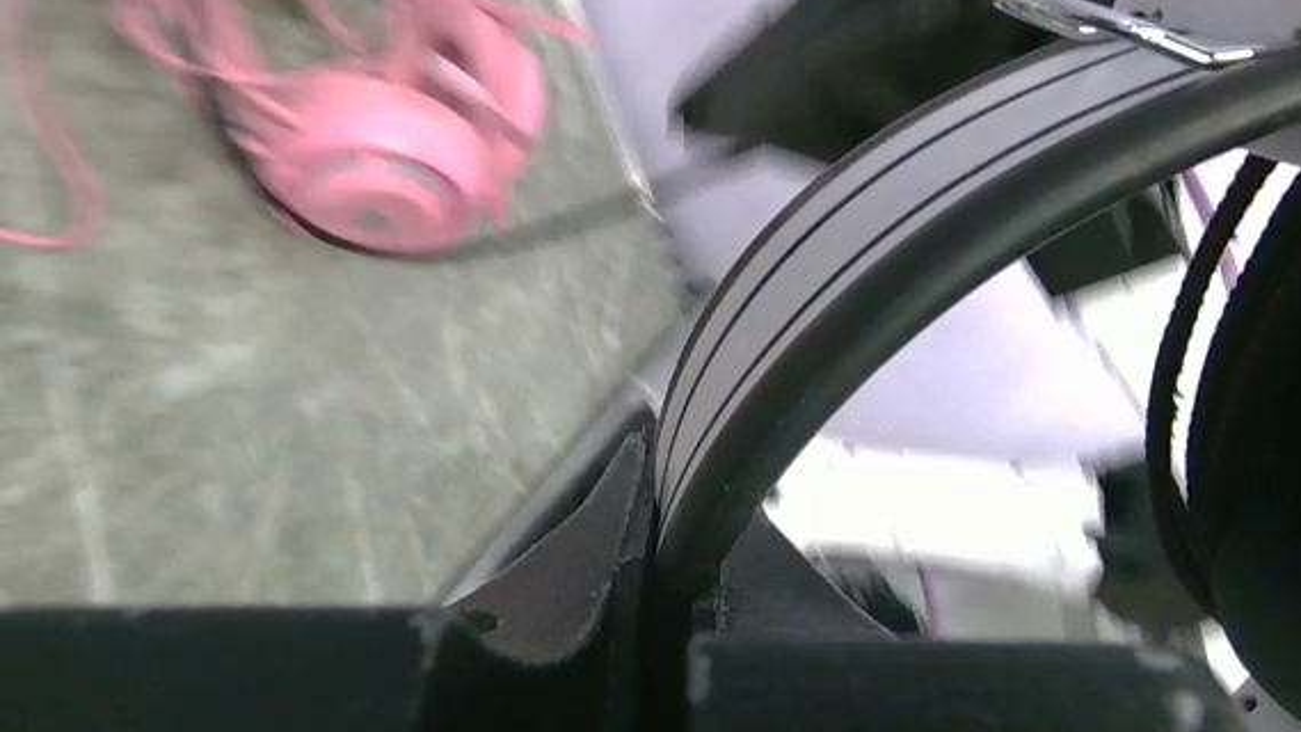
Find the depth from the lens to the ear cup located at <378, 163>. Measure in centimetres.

Roughly 40.9 cm from the viewpoint.

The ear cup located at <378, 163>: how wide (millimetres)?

roughly 100 mm

